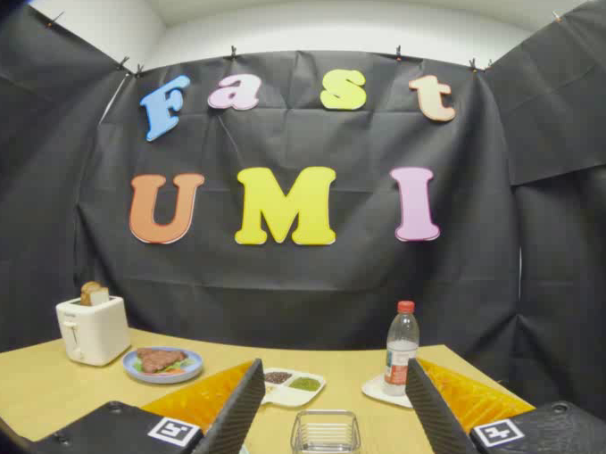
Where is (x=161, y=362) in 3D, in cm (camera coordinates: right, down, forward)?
(-32.9, 33.4, 51.1)

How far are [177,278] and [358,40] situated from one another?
4.711ft

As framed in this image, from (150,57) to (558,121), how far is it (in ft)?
6.84

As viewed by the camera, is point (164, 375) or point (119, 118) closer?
point (164, 375)

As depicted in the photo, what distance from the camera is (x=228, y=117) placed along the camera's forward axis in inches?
39.16

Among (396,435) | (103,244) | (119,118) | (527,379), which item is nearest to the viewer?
(396,435)

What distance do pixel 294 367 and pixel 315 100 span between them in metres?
1.01

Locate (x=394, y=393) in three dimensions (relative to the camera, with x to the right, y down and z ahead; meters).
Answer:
(0.158, 0.360, 0.432)

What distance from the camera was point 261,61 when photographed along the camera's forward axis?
104.1 cm

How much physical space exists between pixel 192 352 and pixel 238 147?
76.4 centimetres

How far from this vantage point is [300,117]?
0.98 m

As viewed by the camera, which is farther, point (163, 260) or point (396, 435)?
point (163, 260)

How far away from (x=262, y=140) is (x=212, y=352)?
796mm

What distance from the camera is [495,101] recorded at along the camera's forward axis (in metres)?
0.89

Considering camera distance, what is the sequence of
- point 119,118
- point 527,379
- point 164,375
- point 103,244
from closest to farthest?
point 164,375 → point 527,379 → point 103,244 → point 119,118

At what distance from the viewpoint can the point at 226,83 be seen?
1.02 meters

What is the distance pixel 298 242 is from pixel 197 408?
830mm

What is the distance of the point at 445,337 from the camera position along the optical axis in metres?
0.83

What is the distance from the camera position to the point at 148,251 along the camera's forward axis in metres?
0.91

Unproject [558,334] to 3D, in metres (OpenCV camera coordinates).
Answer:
(0.769, 0.384, 0.553)

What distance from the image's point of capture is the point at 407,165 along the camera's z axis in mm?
931

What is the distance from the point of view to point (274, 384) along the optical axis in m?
0.50

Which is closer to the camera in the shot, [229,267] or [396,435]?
[396,435]
